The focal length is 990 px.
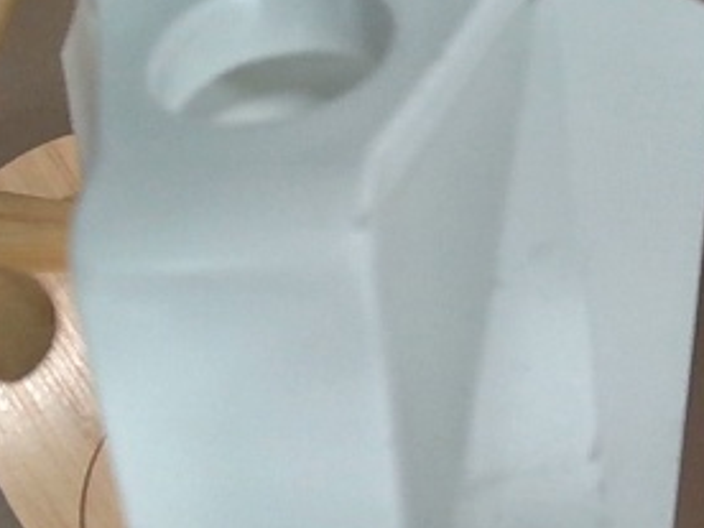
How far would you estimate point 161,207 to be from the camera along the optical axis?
0.271 feet

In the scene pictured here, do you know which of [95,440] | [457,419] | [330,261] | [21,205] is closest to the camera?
[330,261]

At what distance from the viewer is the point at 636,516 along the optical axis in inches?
4.55

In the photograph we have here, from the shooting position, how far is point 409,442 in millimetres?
88

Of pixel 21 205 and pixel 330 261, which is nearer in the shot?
pixel 330 261

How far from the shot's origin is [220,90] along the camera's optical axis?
0.325 feet

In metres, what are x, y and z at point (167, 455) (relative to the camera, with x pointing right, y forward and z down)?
(-0.016, 0.087, 0.017)

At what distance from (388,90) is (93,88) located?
2.9 centimetres

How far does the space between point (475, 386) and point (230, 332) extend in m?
0.032

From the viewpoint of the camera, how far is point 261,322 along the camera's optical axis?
3.17 inches

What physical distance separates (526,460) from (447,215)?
3.3cm

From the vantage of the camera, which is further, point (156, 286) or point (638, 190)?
point (638, 190)

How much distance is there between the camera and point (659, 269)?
11.4 cm

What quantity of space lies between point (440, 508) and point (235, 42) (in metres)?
0.051

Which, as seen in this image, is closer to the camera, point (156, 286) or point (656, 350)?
point (156, 286)

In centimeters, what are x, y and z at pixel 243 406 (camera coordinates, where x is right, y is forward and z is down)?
(-0.9, 8.4, 1.2)

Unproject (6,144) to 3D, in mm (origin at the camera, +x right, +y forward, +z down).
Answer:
(-122, 374, -42)

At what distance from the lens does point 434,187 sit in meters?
0.087

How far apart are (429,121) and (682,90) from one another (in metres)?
0.044

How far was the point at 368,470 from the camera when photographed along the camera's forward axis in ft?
0.279

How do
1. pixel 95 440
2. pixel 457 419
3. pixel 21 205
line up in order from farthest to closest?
pixel 95 440 → pixel 21 205 → pixel 457 419

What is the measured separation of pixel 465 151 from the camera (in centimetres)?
9.1

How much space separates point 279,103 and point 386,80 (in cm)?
1.3
